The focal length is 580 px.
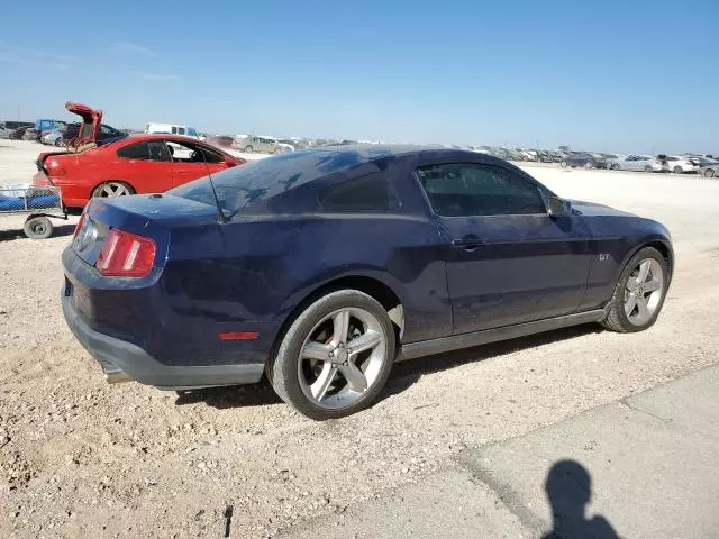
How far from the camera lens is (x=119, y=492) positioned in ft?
8.36

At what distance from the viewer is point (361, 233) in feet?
10.5

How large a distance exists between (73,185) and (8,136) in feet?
155

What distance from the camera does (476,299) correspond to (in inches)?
145

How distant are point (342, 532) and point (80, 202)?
792 cm

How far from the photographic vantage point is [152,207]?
311 centimetres

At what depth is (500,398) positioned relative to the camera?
364cm

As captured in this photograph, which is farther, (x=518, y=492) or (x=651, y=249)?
(x=651, y=249)

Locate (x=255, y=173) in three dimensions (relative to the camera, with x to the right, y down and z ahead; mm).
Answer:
(-660, -610, 3693)

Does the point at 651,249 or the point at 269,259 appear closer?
the point at 269,259

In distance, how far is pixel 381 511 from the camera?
2.51m

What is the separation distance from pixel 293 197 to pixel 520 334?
196 centimetres

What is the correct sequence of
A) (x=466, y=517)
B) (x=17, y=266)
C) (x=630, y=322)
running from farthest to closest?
(x=17, y=266) → (x=630, y=322) → (x=466, y=517)

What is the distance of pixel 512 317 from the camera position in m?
3.95

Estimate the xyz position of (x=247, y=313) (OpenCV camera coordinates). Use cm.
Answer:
(-55, 22, 287)

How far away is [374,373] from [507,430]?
0.80 metres

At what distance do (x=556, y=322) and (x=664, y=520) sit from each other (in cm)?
187

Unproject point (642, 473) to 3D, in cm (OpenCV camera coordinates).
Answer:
(140, 101, 289)

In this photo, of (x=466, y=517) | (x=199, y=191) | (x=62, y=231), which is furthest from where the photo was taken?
(x=62, y=231)

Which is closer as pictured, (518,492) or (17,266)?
(518,492)

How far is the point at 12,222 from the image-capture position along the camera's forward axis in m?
8.95

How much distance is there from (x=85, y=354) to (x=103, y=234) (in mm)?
1300

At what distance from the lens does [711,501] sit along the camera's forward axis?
8.82 ft
